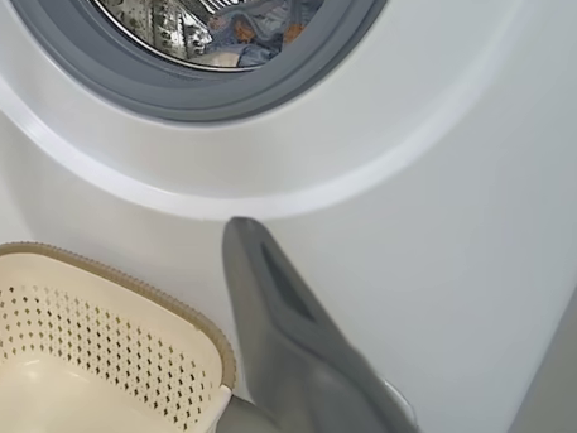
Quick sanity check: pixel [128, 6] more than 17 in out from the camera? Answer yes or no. Yes.
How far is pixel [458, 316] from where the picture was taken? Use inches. 18.2
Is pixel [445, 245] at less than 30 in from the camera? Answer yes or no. Yes.
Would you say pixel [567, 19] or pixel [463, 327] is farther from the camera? pixel [463, 327]
